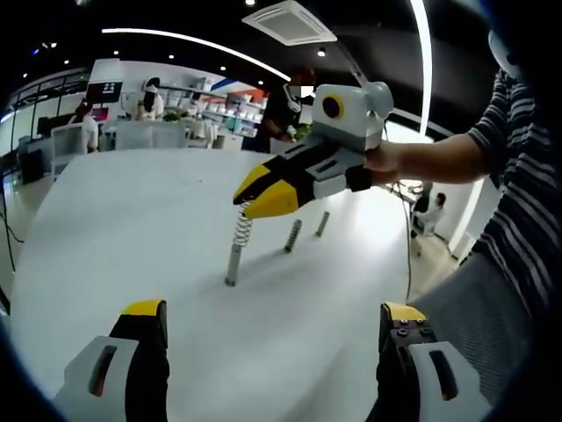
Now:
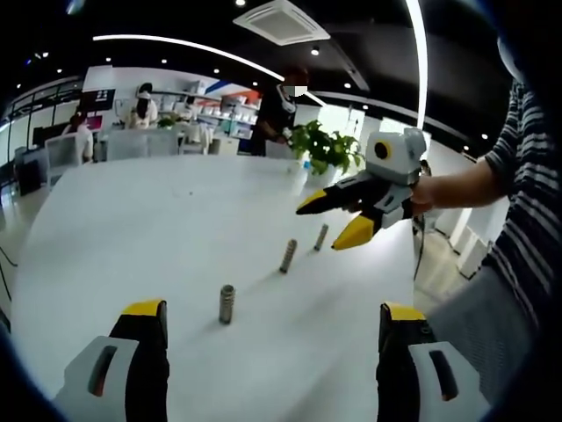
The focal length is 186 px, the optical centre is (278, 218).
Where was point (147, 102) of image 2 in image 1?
[154, 96]
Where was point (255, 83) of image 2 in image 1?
[260, 82]
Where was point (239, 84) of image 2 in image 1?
[245, 83]
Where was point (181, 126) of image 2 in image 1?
[186, 121]
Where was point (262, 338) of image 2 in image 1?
[267, 305]
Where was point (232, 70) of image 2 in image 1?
[238, 68]
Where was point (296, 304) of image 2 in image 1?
[299, 279]
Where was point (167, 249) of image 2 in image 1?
[178, 226]
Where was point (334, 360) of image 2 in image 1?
[335, 331]
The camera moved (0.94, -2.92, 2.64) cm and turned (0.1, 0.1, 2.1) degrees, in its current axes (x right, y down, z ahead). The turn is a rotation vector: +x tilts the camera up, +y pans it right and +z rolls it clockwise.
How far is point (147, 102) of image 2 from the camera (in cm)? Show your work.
Same point in image 1: (154, 96)
Lens distortion: too large to triangulate
Depth by eye ≈ 145.9 cm
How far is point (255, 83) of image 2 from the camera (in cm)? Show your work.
Same point in image 1: (260, 82)
Lens distortion: too large to triangulate
Depth by eye ≈ 451.1 cm
